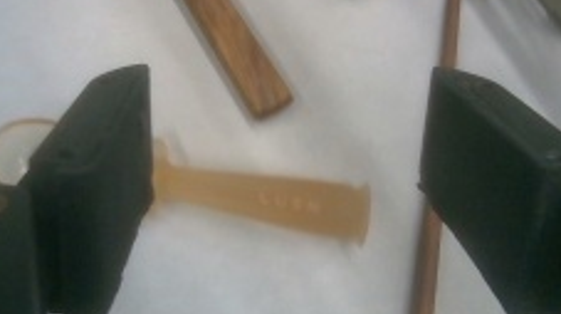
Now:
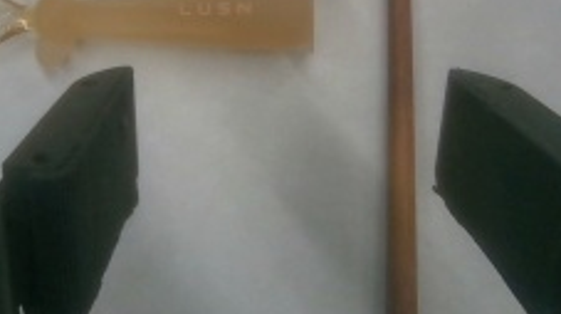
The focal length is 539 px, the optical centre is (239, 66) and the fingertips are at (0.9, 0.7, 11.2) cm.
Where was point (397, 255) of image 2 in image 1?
out of view
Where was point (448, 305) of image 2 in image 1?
out of view
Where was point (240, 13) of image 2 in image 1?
[309, 210]
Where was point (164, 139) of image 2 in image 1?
[227, 293]
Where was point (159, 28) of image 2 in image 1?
[240, 207]
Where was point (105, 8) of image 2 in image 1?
[196, 181]
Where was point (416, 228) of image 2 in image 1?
out of view
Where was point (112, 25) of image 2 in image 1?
[200, 195]
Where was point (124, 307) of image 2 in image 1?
out of view
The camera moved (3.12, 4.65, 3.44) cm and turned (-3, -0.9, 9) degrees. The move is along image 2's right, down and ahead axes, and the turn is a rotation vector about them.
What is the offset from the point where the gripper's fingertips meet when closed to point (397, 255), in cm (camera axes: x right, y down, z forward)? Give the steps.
In image 1: out of view, so can't triangulate
Depth ≈ 13.9 cm
Right of the camera = (x - centre x) × depth / focal length = (397 - 239) × 13.9 / 539 = 4.1 cm
Down from the camera = (y - centre y) × depth / focal length = (255 - 66) × 13.9 / 539 = 4.9 cm
Offset = (right, down, depth) - fingertips = (4.1, 4.9, 13.9) - (0.9, 0.7, 11.2) = (3.2, 4.2, 2.7) cm
If I closed now, would that point be between the fingertips? no
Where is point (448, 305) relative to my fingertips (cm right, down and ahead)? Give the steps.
In image 1: out of view, so can't triangulate
Depth ≈ 13.7 cm
Right of the camera = (x - centre x) × depth / focal length = (448 - 239) × 13.7 / 539 = 5.3 cm
Down from the camera = (y - centre y) × depth / focal length = (305 - 66) × 13.7 / 539 = 6.1 cm
Offset = (right, down, depth) - fingertips = (5.3, 6.1, 13.7) - (0.9, 0.7, 11.2) = (4.4, 5.4, 2.5) cm
If I closed now, would that point be between the fingertips? no
